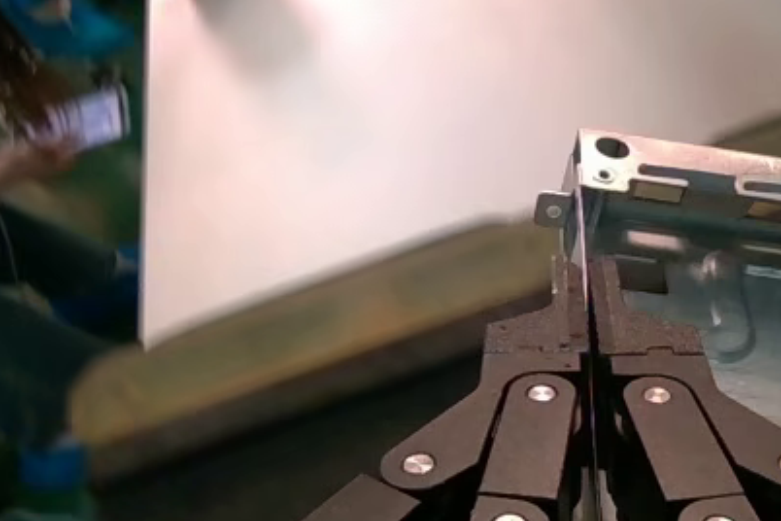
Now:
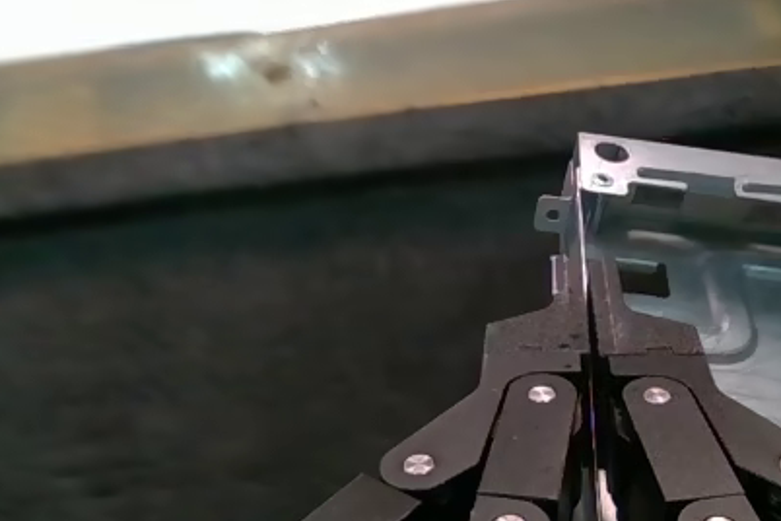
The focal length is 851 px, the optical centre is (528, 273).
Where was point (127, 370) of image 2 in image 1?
hidden
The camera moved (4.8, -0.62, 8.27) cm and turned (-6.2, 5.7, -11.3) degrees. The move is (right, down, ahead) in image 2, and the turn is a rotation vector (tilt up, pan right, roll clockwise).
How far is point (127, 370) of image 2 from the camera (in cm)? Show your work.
Match in image 1: hidden, so can't triangulate
Depth by eye ≈ 21.6 cm
